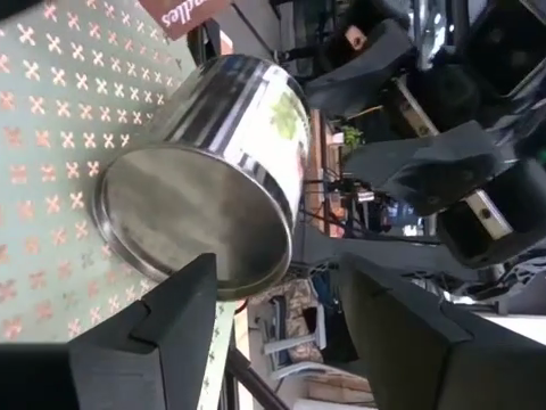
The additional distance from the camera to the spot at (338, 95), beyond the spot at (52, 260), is 0.071m.
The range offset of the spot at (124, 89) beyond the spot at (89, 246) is 0.030m.
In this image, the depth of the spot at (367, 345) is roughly 0.088m.
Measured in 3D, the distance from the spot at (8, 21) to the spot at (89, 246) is 0.094m.
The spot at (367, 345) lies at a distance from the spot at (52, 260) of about 0.125m.
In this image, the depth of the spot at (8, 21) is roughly 0.126m.
